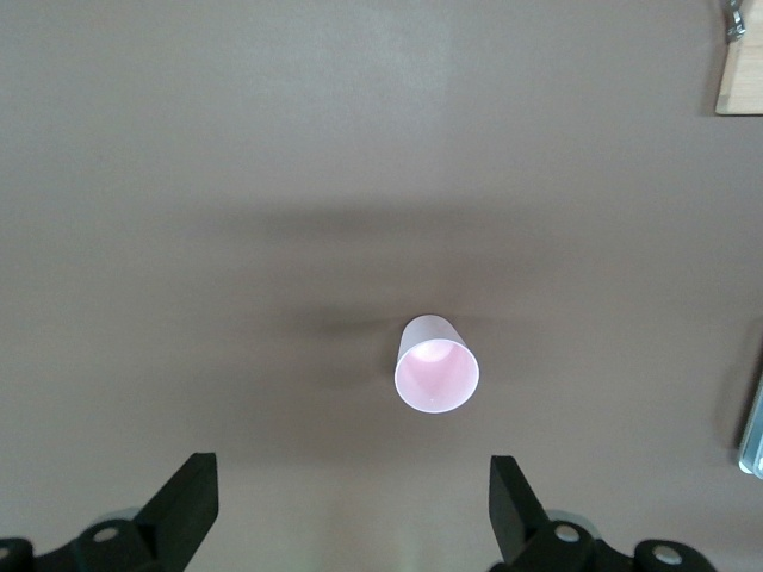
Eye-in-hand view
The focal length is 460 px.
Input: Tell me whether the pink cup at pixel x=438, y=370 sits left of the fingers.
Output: no
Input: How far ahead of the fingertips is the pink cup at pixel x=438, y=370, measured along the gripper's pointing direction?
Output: 0.313 m
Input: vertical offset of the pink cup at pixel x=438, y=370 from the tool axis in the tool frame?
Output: down 0.047 m
